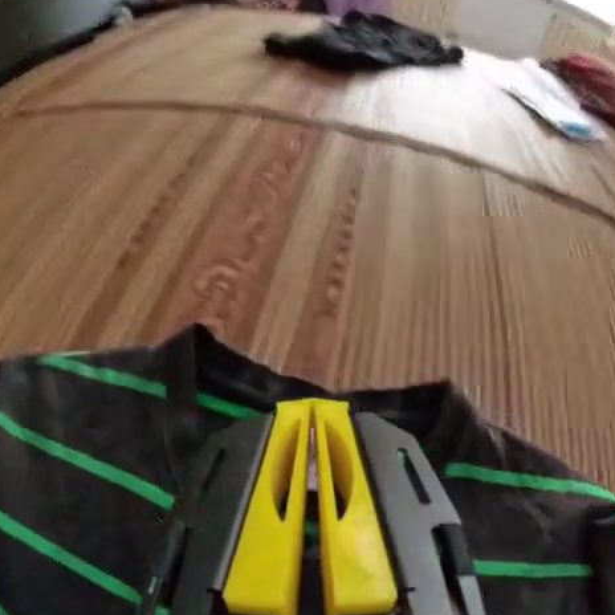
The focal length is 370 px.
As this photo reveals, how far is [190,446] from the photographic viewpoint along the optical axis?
23.5 cm

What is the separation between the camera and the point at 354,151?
48.6 cm

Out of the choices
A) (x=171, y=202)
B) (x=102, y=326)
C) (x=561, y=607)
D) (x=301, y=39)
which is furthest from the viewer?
(x=301, y=39)

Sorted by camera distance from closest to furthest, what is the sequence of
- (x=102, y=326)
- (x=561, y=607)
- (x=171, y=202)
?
(x=561, y=607), (x=102, y=326), (x=171, y=202)

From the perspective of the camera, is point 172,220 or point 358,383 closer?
point 358,383

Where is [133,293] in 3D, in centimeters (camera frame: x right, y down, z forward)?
(-15.7, -1.5, 31.7)

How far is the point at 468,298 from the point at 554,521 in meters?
0.212

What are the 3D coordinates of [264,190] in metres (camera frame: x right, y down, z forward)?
(-0.048, -0.134, 0.417)

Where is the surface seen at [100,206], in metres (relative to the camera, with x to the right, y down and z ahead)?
(-0.239, -0.123, 0.391)

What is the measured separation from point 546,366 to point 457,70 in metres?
0.928

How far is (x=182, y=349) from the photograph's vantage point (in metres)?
0.271

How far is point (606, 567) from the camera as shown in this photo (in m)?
0.184

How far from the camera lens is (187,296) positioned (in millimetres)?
319

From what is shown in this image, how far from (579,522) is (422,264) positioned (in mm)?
274

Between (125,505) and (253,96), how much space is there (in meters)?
0.621

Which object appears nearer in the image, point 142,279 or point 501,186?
point 142,279

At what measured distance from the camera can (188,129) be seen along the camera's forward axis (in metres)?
0.503

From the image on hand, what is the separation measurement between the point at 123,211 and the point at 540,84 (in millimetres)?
1216

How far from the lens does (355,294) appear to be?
33.2 cm

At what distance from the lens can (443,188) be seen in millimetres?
454

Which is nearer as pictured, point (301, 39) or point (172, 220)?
point (172, 220)

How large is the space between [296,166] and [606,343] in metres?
0.414

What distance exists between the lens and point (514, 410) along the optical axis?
0.900ft
